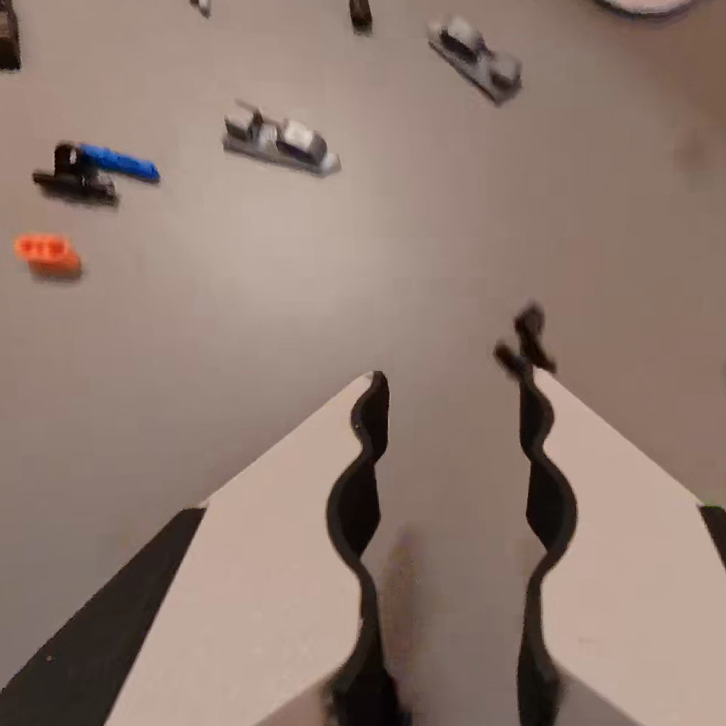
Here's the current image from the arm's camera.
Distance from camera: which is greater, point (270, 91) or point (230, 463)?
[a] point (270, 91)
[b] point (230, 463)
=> [a]
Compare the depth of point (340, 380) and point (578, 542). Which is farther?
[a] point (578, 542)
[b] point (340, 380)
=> [b]
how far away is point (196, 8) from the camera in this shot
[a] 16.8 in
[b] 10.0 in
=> [b]
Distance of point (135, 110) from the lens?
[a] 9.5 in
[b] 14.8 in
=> [a]
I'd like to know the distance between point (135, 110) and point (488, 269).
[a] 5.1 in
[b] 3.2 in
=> [a]
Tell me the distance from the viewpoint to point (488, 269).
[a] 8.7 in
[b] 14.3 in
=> [a]
